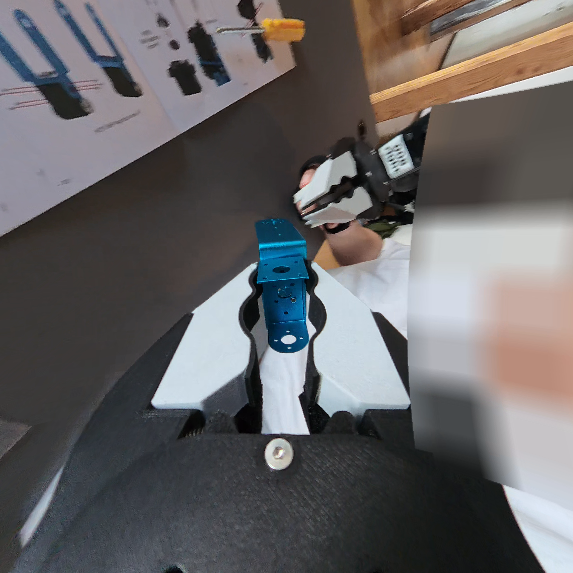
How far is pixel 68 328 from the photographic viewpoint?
176 millimetres

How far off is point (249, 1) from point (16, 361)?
38.3 centimetres

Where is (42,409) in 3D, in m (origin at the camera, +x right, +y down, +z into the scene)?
(-0.173, 0.087, 0.170)

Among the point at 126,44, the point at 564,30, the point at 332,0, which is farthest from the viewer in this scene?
the point at 564,30

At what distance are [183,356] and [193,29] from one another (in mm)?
286

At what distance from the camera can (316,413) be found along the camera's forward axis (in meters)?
0.289

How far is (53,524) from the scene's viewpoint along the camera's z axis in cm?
4.4

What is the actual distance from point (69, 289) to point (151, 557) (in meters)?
0.194

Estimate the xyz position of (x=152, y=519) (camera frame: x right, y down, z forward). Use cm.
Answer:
(-2.3, 4.1, 4.2)

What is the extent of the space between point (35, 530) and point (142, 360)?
0.232 metres

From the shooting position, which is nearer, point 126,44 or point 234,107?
point 126,44

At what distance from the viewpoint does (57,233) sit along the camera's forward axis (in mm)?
164

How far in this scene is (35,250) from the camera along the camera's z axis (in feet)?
0.514

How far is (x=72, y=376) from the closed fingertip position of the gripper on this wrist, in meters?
0.182

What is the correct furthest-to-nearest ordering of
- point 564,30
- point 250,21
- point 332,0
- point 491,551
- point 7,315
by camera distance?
point 564,30, point 332,0, point 250,21, point 7,315, point 491,551

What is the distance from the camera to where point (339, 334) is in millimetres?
84

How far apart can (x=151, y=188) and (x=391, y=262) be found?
0.358 metres

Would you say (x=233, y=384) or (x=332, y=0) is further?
(x=332, y=0)

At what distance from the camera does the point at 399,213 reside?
4.403ft

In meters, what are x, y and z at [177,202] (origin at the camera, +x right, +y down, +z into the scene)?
(-0.101, -0.078, 0.223)

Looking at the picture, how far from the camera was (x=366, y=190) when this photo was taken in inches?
10.69

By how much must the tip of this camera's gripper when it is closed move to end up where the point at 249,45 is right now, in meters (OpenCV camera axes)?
(-0.039, -0.243, 0.104)

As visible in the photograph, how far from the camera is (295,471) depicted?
48 mm

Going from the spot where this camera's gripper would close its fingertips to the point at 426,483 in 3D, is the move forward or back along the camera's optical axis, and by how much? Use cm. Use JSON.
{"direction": "back", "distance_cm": 10.7}

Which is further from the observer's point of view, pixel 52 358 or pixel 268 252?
pixel 52 358

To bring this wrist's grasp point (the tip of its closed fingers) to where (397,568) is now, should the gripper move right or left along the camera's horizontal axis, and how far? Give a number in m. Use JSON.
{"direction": "right", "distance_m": 0.018}

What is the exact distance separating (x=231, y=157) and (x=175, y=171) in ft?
0.226
